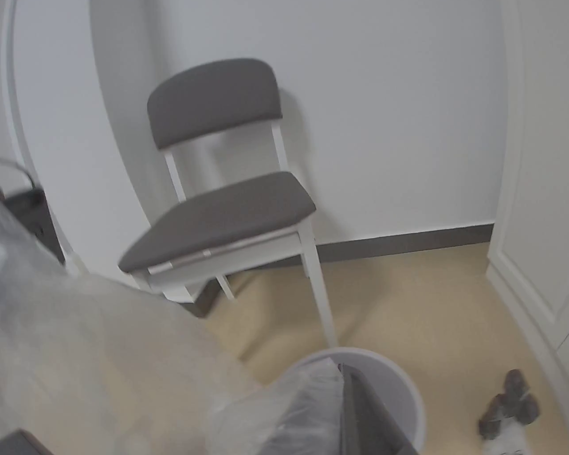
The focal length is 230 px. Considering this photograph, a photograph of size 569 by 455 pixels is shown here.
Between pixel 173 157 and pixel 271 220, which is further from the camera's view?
pixel 173 157

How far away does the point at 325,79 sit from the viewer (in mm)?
655

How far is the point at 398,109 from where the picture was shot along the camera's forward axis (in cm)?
64.0

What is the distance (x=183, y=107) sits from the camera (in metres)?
0.615

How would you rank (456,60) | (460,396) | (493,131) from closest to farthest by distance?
(460,396)
(456,60)
(493,131)

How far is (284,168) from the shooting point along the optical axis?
2.332 ft

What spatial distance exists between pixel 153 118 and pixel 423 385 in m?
1.015

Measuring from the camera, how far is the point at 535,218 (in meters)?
0.336

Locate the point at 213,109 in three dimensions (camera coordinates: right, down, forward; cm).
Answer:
(-20.9, -33.2, 62.3)

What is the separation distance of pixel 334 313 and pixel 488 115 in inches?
34.57

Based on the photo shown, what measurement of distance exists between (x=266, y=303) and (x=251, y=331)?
0.427ft

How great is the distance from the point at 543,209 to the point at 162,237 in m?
0.810

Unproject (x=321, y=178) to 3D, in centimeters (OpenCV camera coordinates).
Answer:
(12.8, -17.8, 80.9)

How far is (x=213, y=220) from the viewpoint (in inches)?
17.12

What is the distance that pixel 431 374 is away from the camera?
1.359 feet

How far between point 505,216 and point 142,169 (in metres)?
1.098

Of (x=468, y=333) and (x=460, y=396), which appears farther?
(x=468, y=333)

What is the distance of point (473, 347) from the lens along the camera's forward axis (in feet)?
1.378

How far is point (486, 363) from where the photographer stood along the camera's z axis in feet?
1.208

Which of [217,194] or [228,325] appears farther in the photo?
[228,325]

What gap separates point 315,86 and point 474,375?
940mm

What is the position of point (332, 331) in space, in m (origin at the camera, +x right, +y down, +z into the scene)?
(0.115, 0.260, 0.529)

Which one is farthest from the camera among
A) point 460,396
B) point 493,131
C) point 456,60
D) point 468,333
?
point 493,131
